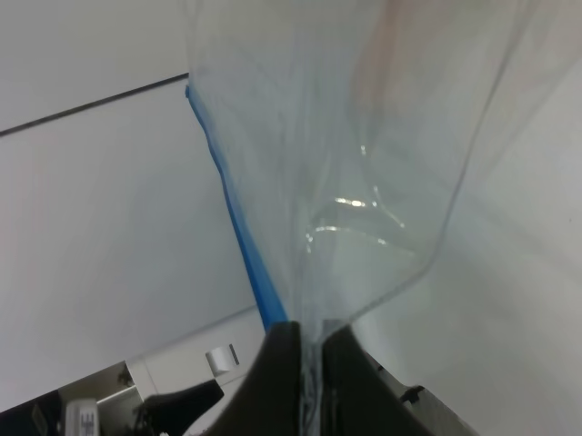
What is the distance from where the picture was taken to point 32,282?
2.322 feet

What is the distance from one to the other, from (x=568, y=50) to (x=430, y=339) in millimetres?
277

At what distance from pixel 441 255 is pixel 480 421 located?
134 millimetres

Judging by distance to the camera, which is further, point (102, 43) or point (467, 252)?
point (102, 43)

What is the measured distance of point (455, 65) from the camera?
0.285 metres

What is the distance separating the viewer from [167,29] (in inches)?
24.12

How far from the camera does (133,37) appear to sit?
605 mm

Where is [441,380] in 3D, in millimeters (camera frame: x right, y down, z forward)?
(124, 129, 448)

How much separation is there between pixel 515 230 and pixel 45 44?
51.3 centimetres

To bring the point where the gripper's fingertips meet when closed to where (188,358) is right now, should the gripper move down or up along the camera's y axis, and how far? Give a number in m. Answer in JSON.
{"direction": "down", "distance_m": 0.326}

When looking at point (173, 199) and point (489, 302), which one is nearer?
point (489, 302)

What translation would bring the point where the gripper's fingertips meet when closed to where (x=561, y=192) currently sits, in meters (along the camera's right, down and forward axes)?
(0.116, -0.044, 0.126)

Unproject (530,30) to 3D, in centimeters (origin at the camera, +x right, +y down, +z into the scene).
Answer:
(9.8, -7.8, 22.5)

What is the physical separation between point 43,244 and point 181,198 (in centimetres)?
17.9

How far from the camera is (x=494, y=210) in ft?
0.974

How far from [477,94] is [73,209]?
54.8 centimetres

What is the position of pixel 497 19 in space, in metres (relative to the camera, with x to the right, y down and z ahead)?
(0.091, -0.088, 0.241)

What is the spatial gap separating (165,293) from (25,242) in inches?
7.57

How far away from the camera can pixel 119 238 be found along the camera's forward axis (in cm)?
71.7

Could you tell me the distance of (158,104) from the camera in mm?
662

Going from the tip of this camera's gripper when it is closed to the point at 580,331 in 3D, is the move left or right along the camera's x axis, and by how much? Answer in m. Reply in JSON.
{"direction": "right", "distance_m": 0.130}

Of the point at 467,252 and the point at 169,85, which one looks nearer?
the point at 467,252

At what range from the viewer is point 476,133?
28.9 cm

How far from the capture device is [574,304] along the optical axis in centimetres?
25.5

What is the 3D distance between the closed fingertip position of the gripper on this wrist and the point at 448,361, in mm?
332
